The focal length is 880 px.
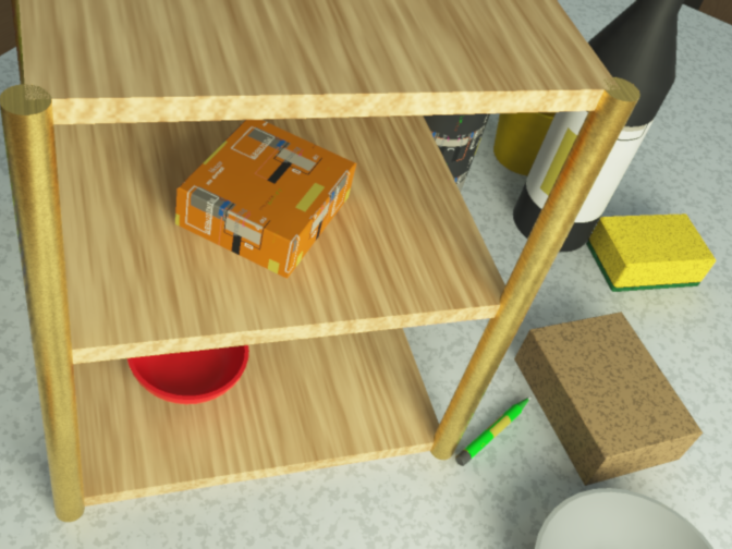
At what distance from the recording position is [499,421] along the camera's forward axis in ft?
2.204

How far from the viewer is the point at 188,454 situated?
0.599 m

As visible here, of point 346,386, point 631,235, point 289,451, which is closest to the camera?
point 289,451

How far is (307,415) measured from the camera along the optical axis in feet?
2.093

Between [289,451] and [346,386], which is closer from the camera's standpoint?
[289,451]

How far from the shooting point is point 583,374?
676mm

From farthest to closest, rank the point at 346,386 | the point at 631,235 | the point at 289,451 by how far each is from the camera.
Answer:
the point at 631,235 > the point at 346,386 > the point at 289,451

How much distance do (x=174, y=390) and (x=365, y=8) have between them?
0.323m

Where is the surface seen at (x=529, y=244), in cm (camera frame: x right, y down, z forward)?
(9.1, -1.7, 48.9)

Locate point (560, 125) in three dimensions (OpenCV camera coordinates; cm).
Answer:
(16.5, -12.6, 74.9)

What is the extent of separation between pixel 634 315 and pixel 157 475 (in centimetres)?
44.0

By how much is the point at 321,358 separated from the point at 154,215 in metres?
0.204

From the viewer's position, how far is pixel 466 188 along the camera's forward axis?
2.816ft

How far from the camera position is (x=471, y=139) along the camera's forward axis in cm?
75.6

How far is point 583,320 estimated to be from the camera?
2.341 feet

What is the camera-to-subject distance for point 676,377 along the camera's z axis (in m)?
0.749

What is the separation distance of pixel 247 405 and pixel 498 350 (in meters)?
0.192

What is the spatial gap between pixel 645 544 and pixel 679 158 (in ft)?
1.600

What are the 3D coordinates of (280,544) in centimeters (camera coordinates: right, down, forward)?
(-5.6, 17.8, 58.2)

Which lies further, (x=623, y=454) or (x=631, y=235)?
(x=631, y=235)

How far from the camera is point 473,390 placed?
1.914 feet

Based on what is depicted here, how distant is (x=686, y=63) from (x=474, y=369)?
2.303 feet
